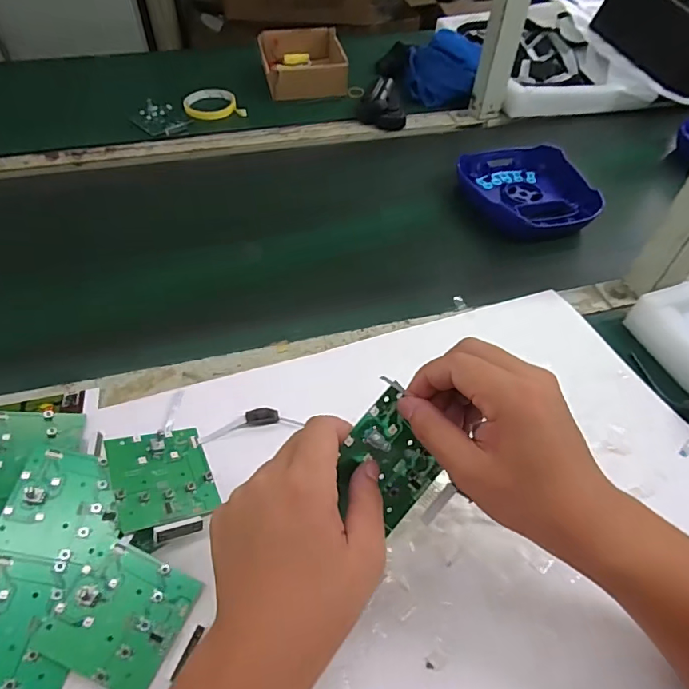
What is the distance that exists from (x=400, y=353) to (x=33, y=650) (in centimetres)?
35.8

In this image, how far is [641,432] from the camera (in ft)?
1.40

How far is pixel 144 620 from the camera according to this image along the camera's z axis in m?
0.32

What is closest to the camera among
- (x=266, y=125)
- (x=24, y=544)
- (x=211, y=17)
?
(x=24, y=544)

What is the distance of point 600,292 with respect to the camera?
0.55 m

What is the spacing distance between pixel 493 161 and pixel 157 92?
148.5 cm

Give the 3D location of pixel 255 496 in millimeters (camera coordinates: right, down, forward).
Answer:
(-48, 82, 258)

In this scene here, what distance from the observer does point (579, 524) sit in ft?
0.82

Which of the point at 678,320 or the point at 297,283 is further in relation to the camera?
the point at 297,283

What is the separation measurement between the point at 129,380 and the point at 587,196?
59.6cm

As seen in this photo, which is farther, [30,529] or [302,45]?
[302,45]

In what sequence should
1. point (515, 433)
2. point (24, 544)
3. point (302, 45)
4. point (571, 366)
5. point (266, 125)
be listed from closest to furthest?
point (515, 433), point (24, 544), point (571, 366), point (266, 125), point (302, 45)

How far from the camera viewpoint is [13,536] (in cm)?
33.2

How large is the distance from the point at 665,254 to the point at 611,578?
1.235 ft

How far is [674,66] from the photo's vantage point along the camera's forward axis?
2.607ft

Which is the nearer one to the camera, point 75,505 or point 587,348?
point 75,505

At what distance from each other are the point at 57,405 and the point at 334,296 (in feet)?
1.88

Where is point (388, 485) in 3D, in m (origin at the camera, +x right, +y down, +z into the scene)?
(0.030, 0.097, 0.327)

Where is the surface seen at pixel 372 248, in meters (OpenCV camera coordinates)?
(0.054, -0.182, 0.910)

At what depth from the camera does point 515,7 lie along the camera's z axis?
0.68m

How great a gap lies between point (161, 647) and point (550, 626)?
263 mm

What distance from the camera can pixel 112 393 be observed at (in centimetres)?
44.6

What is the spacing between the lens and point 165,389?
45.6cm
